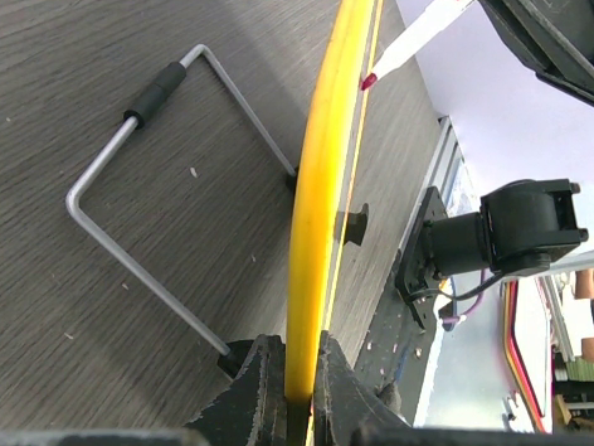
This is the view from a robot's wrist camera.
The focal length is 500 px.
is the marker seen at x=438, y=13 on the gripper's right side Yes.
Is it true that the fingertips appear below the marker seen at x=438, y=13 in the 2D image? Yes.
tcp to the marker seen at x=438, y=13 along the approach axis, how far The marker seen at x=438, y=13 is 4.6in ahead.
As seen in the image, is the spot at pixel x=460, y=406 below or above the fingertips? In the image, the spot at pixel x=460, y=406 is below the fingertips.
